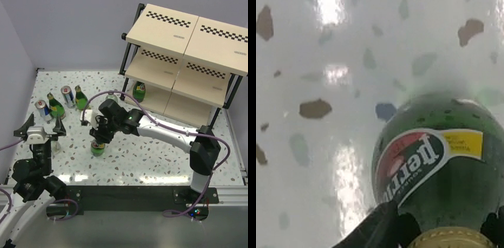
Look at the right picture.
How far off is pixel (272, 163) from whoever took this picture (inches)? Return JSON. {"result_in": 12.1}
Camera-wise, the green bottle seen at (444, 157) or pixel (477, 10), which is closer? Return JSON. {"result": "green bottle seen at (444, 157)"}
Work out how far the green bottle seen at (444, 157) is from pixel (290, 76). In inches, please. Return JSON. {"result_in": 6.6}
Pixel (299, 197) — depth (inches)? Return JSON. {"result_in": 12.0}
